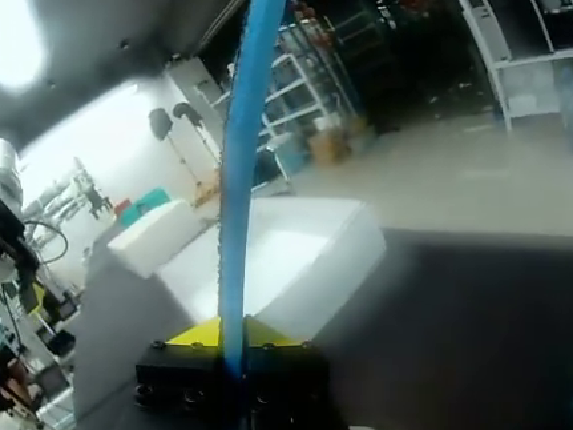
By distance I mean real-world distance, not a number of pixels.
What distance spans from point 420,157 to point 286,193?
1.51m

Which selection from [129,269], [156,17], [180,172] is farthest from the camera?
[180,172]

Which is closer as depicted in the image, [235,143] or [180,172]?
[235,143]

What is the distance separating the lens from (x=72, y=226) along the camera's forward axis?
3149mm

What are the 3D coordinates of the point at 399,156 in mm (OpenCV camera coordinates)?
(1131, -561, 2578)

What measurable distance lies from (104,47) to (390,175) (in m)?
4.32

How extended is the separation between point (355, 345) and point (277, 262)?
0.27 meters

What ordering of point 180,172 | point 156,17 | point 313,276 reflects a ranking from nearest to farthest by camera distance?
point 313,276 → point 156,17 → point 180,172

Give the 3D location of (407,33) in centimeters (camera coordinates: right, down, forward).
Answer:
(187.1, -253.5, 316.8)

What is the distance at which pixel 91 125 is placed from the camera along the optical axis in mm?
3462

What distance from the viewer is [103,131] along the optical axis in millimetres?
3582

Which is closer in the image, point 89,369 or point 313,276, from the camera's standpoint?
point 313,276

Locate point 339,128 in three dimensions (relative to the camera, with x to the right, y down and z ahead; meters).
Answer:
(0.648, -1.001, 3.162)

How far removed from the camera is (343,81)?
3138 millimetres

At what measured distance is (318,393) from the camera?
7.2 centimetres

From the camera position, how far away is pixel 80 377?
1.561 ft

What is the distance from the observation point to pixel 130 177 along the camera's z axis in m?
3.85

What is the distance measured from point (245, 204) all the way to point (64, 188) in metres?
1.61

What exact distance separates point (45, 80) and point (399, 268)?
4.89 metres

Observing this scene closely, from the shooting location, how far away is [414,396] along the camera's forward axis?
0.716ft

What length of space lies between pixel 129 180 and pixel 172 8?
2.77 metres

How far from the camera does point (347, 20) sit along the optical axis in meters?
3.60

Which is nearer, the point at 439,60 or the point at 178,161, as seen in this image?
the point at 439,60
